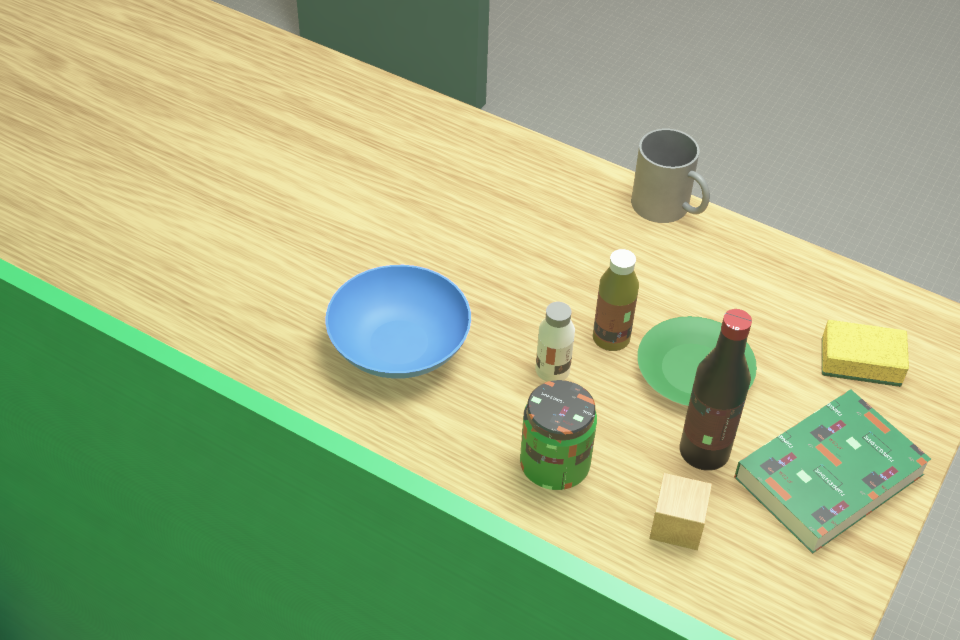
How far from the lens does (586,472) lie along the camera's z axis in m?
1.528

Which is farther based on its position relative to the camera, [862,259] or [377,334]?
[862,259]

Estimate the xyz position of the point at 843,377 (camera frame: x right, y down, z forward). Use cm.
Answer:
(44.9, 7.1, 164.8)

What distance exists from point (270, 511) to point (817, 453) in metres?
0.631

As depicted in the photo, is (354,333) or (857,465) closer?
(857,465)

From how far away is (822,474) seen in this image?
1515mm

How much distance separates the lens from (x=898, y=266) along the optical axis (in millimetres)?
3079

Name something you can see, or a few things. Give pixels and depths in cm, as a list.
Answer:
- sponge (864,353): 163.0 cm
- book (831,469): 152.0 cm

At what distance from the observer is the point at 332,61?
2047mm

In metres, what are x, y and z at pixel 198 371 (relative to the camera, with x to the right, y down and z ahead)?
(-0.262, 0.048, 1.243)

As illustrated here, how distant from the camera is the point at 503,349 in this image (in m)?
1.669

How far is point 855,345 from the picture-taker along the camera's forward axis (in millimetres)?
1638

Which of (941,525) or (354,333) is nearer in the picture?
(354,333)

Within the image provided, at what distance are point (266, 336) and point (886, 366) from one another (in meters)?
0.764

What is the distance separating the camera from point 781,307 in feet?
5.669

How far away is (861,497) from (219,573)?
2.393ft

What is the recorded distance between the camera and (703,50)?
11.832 ft

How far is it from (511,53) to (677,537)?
2.316m
